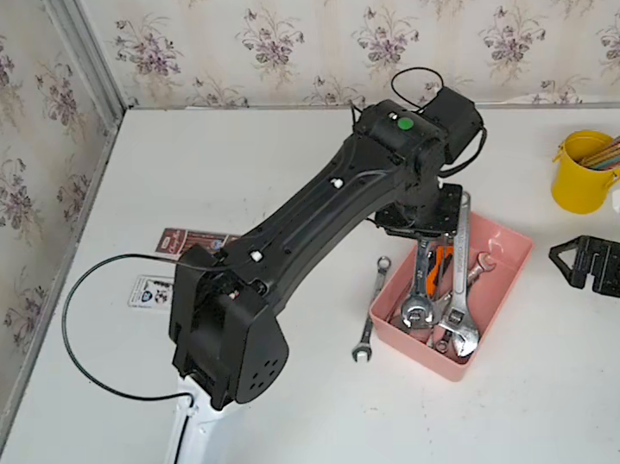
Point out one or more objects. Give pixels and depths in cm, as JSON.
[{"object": "yellow pencil cup", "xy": [573, 184], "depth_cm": 100.4}]
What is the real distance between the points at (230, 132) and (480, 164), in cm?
69.0
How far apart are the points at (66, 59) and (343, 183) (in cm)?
78.8
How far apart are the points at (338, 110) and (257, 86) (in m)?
0.164
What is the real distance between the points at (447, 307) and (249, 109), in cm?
59.3
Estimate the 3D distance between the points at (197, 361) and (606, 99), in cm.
97.8
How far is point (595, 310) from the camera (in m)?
0.956
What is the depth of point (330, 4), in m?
1.103
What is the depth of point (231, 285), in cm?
54.1
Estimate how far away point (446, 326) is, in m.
0.918
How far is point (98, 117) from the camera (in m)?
1.216
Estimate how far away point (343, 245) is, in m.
0.589
